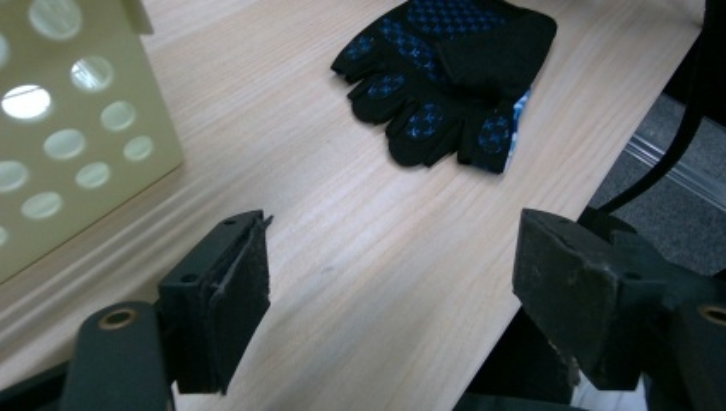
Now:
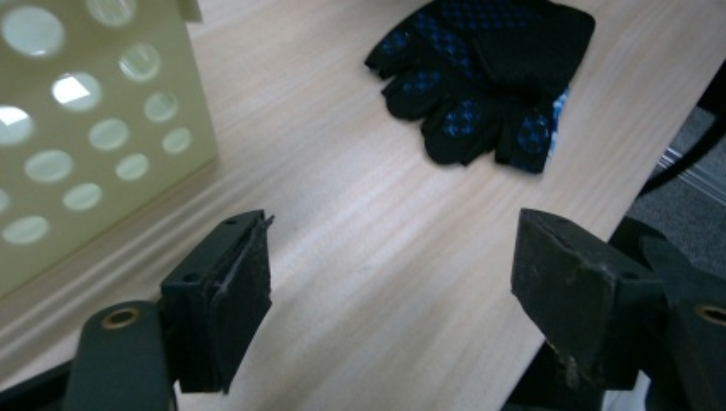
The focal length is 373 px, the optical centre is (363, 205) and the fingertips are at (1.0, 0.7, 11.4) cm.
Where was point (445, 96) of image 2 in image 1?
[409, 99]
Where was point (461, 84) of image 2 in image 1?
[424, 87]
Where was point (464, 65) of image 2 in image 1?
[428, 69]
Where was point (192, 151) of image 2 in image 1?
[156, 158]
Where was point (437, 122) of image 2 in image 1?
[401, 125]
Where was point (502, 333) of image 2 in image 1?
[461, 328]
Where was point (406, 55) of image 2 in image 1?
[371, 60]
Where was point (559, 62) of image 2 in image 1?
[519, 65]
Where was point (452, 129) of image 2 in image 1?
[415, 131]
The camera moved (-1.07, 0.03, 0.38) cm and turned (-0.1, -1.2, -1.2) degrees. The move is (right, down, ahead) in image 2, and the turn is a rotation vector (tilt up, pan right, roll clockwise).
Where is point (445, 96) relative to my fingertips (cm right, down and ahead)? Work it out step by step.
In image 1: (409, 99)
Lens distortion: small
Without the rotation = (409, 99) rotated by (0.1, 1.2, 1.2) degrees = (419, 99)
Shift in x = 419 - 445 = -26 px
Pixels from centre = 419 - 363 = 56 px
Depth = (focal length × move right - pixels from centre × move ahead) / shift = (373 × (-1.07) - 56 × 0.38) / (-26) = (-399.11 - 21.28) / (-26) = -420.39 / (-26) = 16.2 cm
Right of the camera = (x - centre x) × depth / focal length = (445 - 363) × 16.2 / 373 = 3.6 cm
Down from the camera = (y - centre y) × depth / focal length = (96 - 205) × 16.2 / 373 = -4.7 cm
Offset = (right, down, depth) - fingertips = (3.6, -4.7, 16.2) - (1.0, 0.7, 11.4) = (2.6, -5.4, 4.8) cm
Between the fingers? no
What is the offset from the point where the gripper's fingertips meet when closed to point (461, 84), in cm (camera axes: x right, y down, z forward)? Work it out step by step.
In image 1: (424, 87)
Lens distortion: small
Without the rotation = (424, 87) rotated by (0.1, 1.2, 1.2) degrees = (435, 87)
Shift in x = 435 - 461 = -26 px
Pixels from centre = 435 - 363 = 72 px
Depth = (focal length × move right - pixels from centre × move ahead) / shift = (373 × (-1.07) - 72 × 0.38) / (-26) = (-399.11 - 27.36) / (-26) = -426.47 / (-26) = 16.4 cm
Right of the camera = (x - centre x) × depth / focal length = (461 - 363) × 16.4 / 373 = 4.3 cm
Down from the camera = (y - centre y) × depth / focal length = (84 - 205) × 16.4 / 373 = -5.3 cm
Offset = (right, down, depth) - fingertips = (4.3, -5.3, 16.4) - (1.0, 0.7, 11.4) = (3.3, -6.0, 5.0) cm
Between the fingers? no
